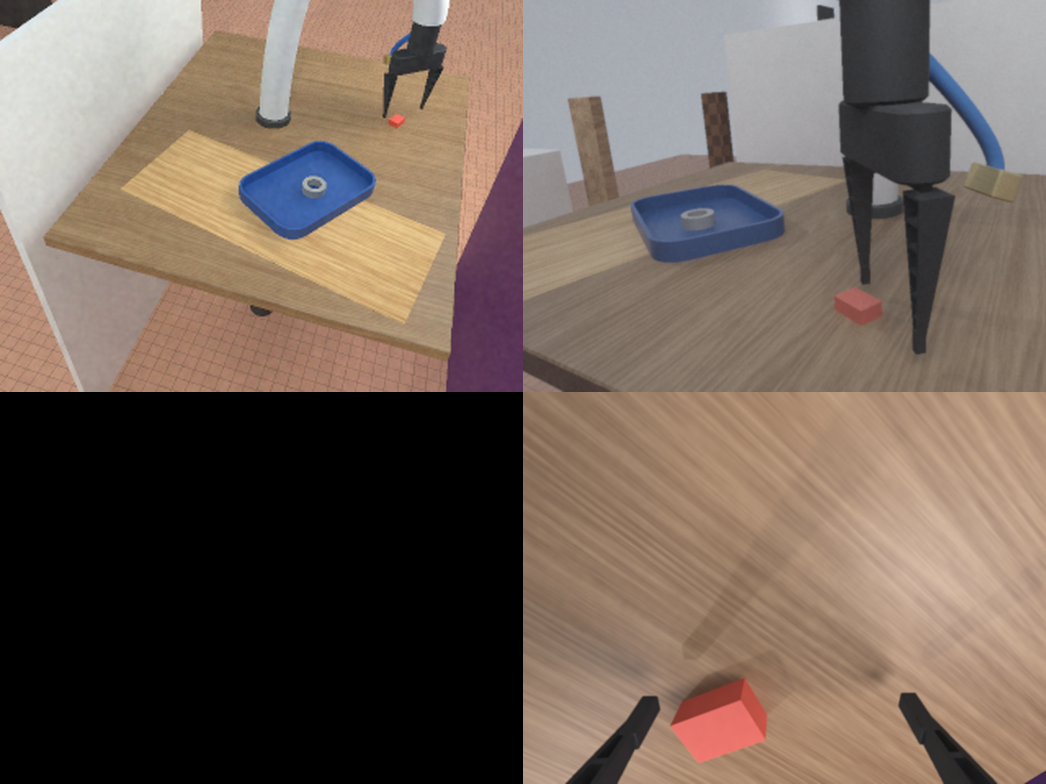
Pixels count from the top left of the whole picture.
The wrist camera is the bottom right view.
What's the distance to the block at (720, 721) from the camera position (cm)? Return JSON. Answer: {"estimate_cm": 11.9}
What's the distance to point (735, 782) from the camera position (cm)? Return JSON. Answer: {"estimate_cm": 15.4}
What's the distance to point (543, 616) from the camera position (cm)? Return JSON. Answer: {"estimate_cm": 11.6}
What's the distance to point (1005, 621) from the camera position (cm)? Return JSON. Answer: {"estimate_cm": 12.0}
